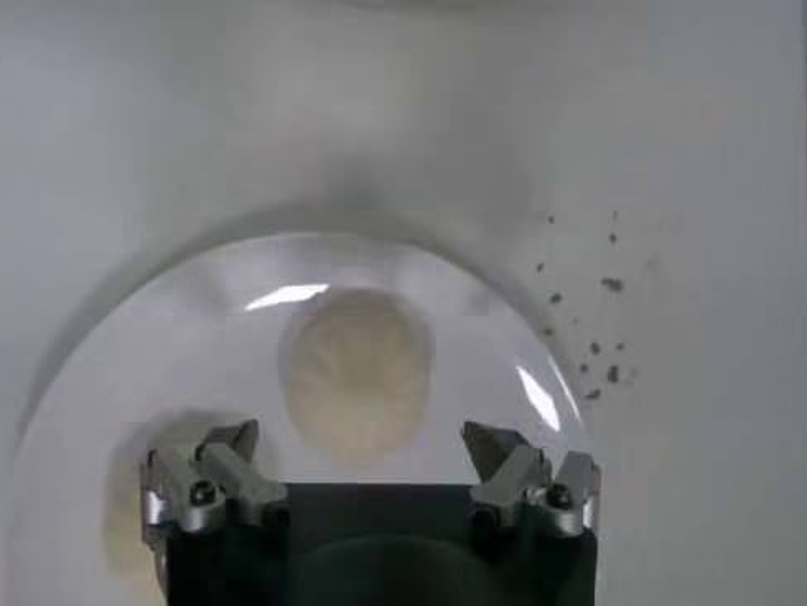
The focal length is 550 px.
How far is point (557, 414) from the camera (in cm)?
31.5
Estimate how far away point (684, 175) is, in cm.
35.9
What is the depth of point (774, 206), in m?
0.37
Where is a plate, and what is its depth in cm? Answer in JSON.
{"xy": [172, 371], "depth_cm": 28.9}
